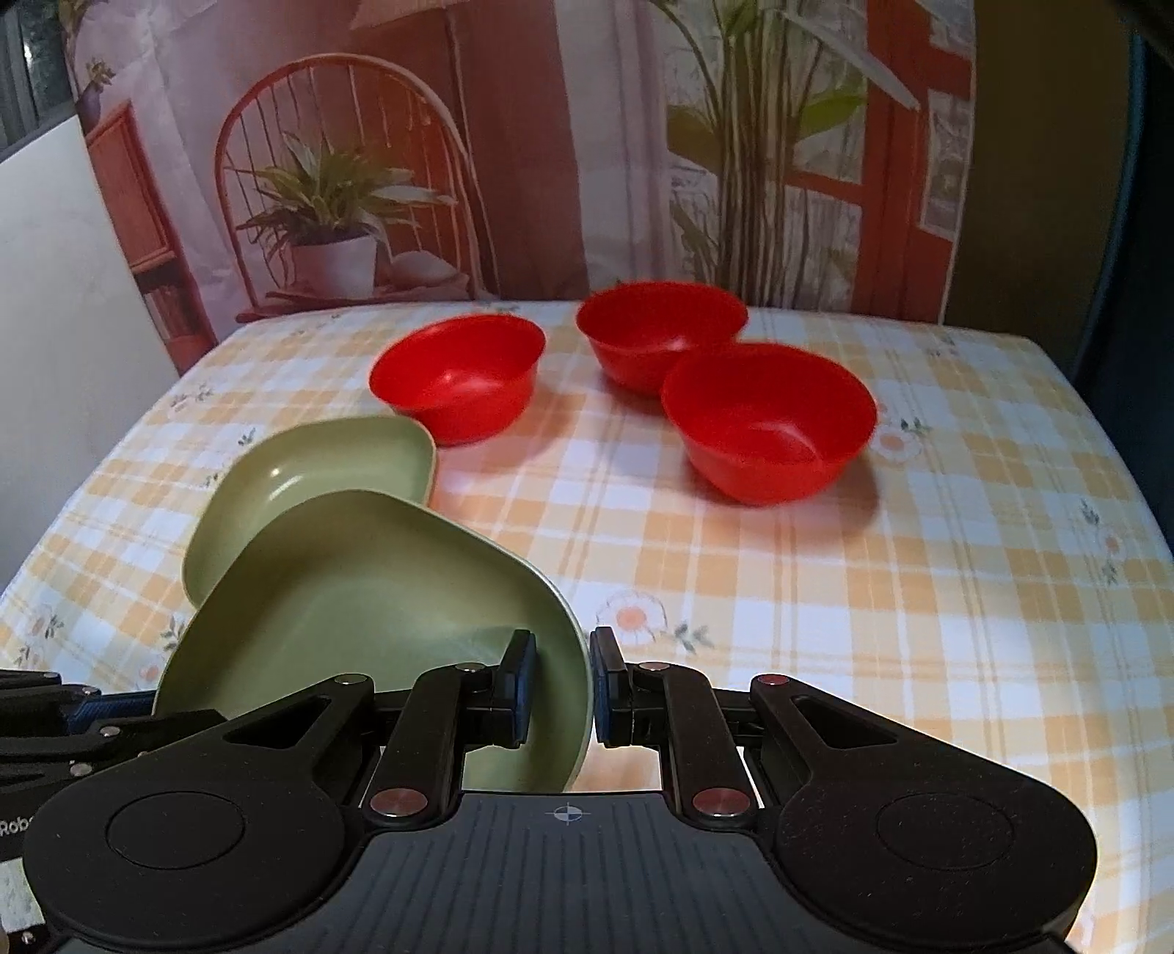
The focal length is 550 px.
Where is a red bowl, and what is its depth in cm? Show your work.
Location: (462, 376)
Endpoints: (382, 399), (538, 360)
Apparent size = sqrt((538 - 382)^2 + (399 - 360)^2) = 161 px
Physical size: about 10.4 cm
Distance from the camera = focal length * physical size / apparent size = 550 * 10.4 / 161 = 35.5 cm
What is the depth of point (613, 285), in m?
0.56
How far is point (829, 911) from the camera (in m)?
0.04
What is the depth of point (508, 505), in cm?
30.8
